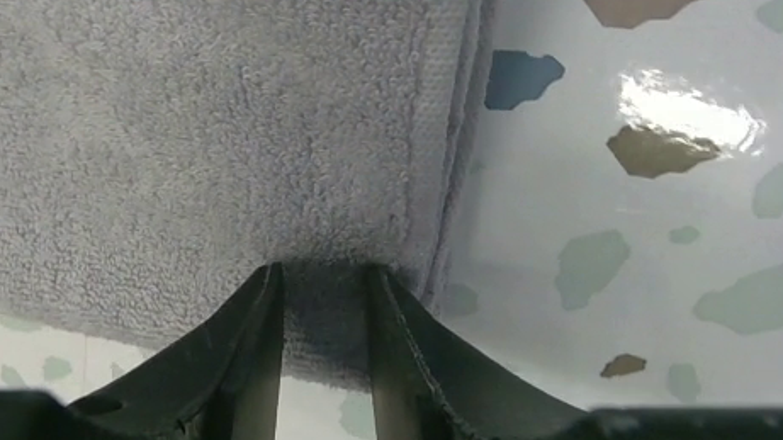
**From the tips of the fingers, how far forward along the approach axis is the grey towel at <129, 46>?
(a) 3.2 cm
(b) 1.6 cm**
(a) 3.2 cm

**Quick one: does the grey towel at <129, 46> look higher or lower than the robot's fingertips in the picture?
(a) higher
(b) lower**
(a) higher

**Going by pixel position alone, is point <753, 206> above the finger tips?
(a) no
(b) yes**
(b) yes

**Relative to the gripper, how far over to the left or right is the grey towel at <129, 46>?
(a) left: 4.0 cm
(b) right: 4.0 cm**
(a) left: 4.0 cm

